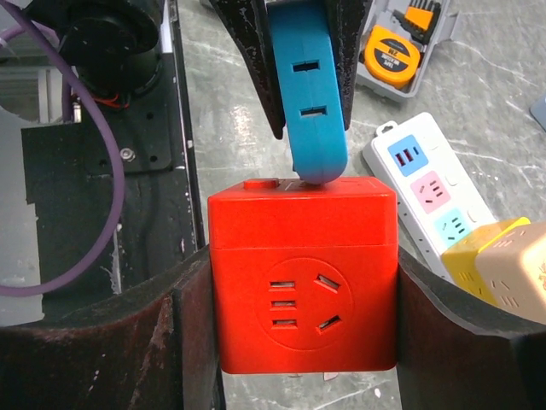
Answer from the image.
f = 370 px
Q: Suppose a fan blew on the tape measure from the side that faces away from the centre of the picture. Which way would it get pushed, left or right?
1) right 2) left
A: 2
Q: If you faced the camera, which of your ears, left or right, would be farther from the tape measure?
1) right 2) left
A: 1
